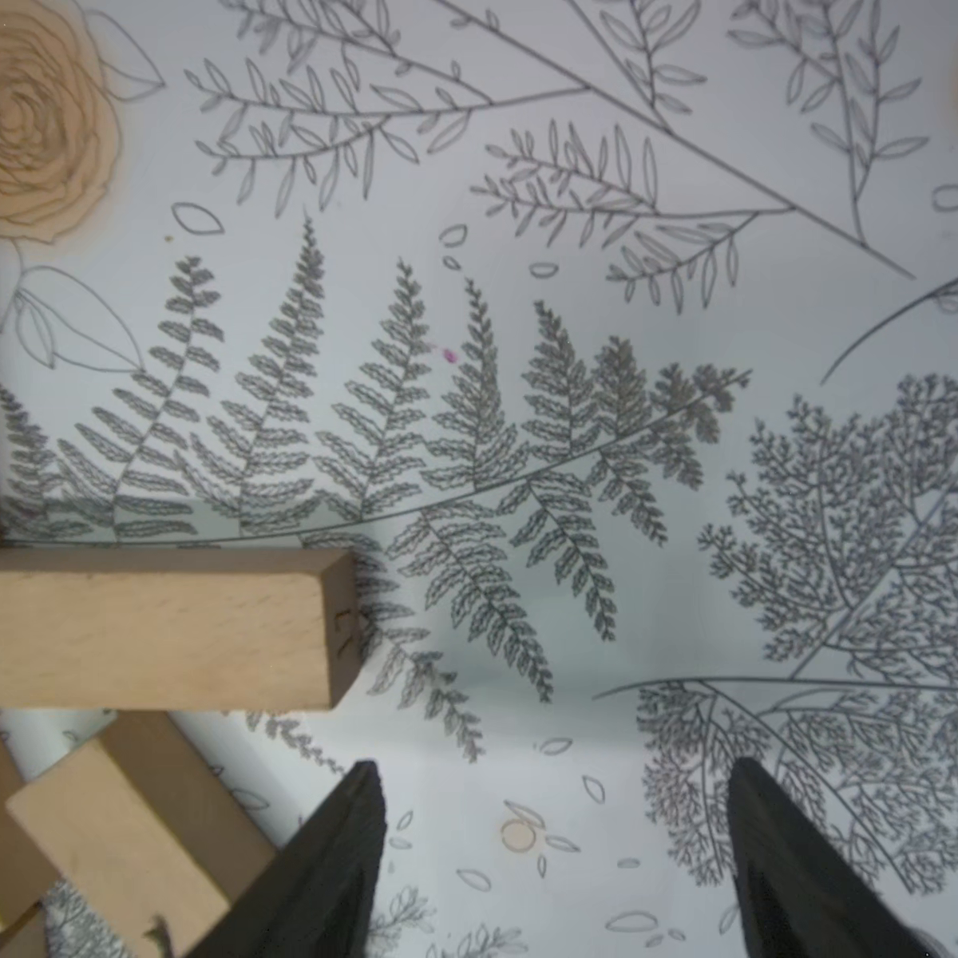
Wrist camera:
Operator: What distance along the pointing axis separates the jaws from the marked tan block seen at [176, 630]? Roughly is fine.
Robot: 1 cm
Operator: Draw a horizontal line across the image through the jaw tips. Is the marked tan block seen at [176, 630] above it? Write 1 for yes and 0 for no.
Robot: 1
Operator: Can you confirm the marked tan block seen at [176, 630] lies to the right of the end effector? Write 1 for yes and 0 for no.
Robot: 0
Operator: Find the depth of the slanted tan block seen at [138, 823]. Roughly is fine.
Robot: 10 cm
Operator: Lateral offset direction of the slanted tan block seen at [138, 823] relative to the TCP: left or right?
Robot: left
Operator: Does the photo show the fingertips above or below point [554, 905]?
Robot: above
